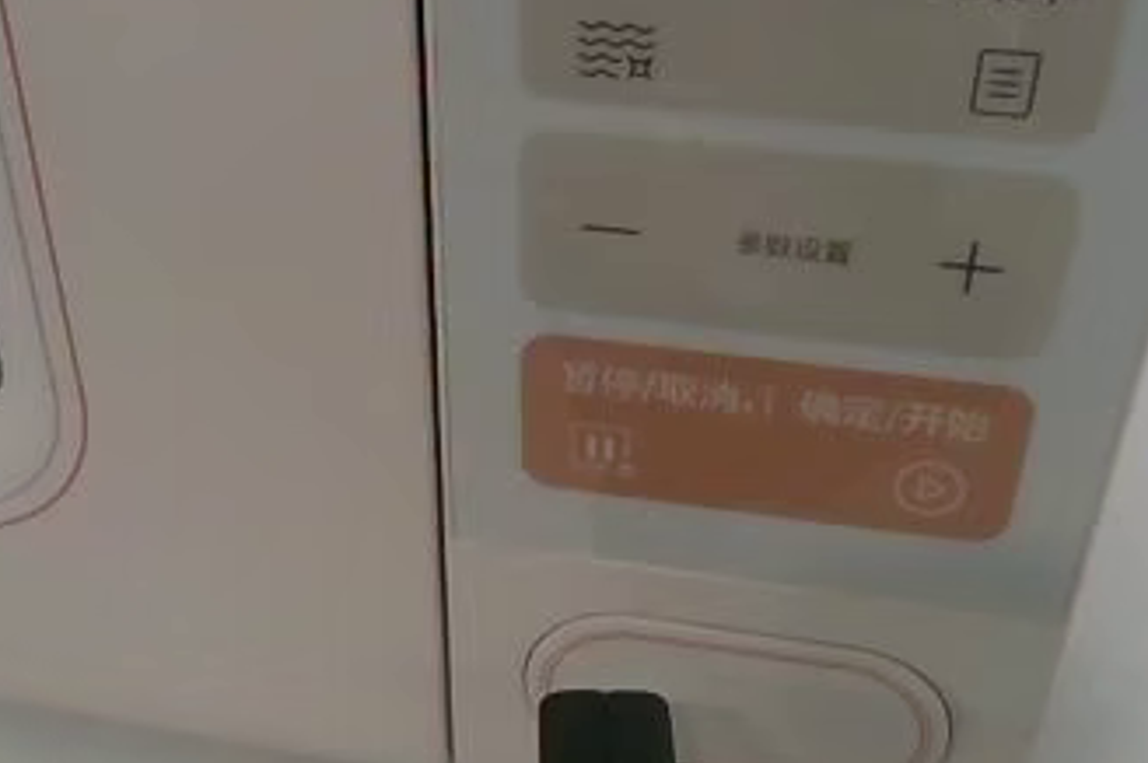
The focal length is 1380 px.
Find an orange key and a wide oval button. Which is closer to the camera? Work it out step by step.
Orange key: pixel (778, 435), depth ~ 16.3 cm
Wide oval button: pixel (799, 719), depth ~ 18.7 cm
Comparison: 16.3 < 18.7
Closer to the camera: orange key
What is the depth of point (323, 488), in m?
0.184
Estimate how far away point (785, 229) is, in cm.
14.9
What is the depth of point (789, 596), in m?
0.176
